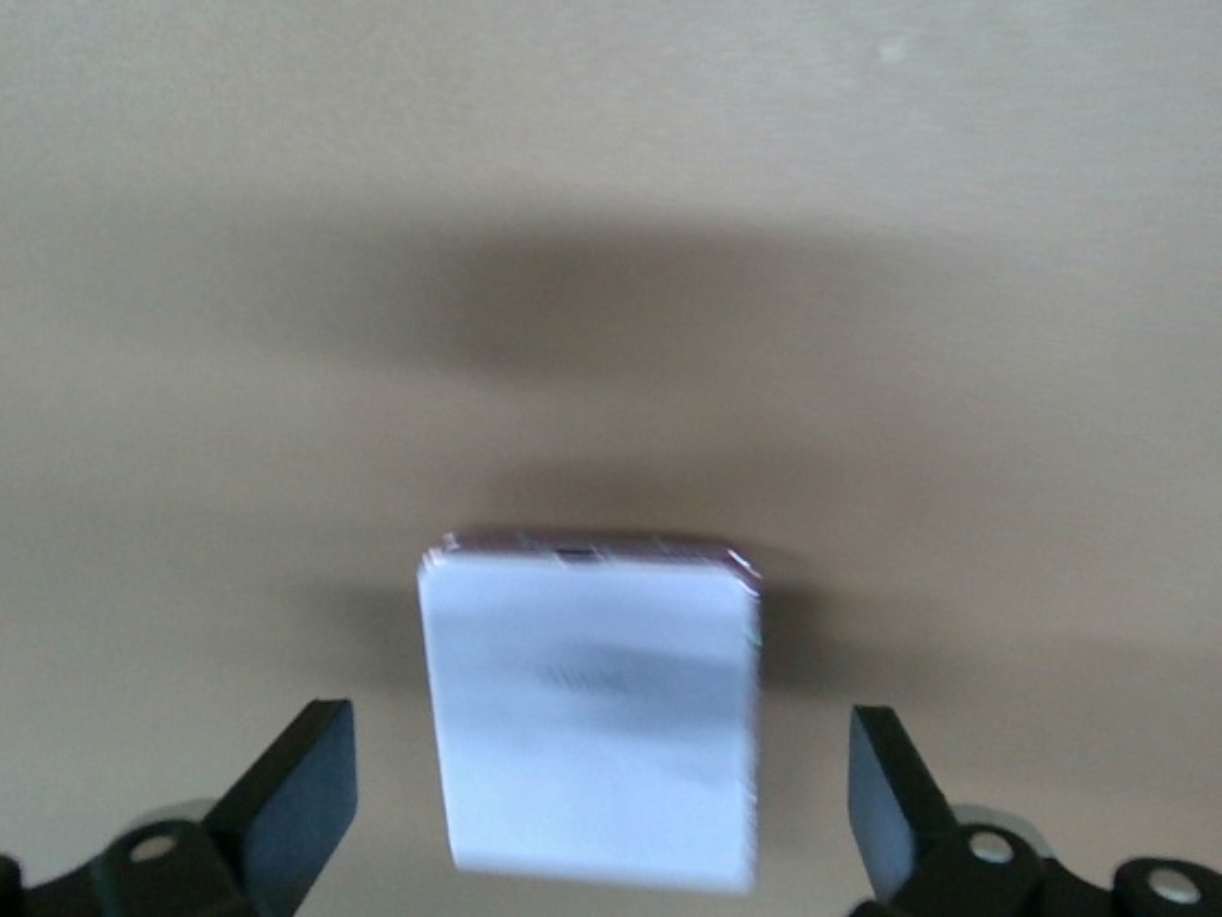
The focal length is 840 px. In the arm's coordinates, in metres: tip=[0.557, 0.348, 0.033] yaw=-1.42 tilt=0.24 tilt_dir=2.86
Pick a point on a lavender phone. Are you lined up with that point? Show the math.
Lavender phone: at (590, 712)
Spot straight below the gripper: (617, 669)
Offset right in the picture ≈ -0.007 m
Offset up in the picture ≈ -0.011 m
Picture right, in the arm's axes = (cos(yaw), sin(yaw)) = (cos(-1.42), sin(-1.42)) = (0.150, -0.989)
Picture up, in the arm's axes = (-sin(yaw), cos(yaw)) = (0.989, 0.150)
Move = offset right * picture right + offset up * picture up = -0.007 * (0.150, -0.989) + (-0.011) * (0.989, 0.150) = (-0.012, 0.005) m
Goal = tip + move = (0.557, 0.348) + (-0.012, 0.005) = (0.545, 0.353) m
Distance to move = sqrt((-0.012)^2 + 0.005^2) = 0.013 m
Lined up (within 0.02 m)? 0.013 < 0.02, so yes
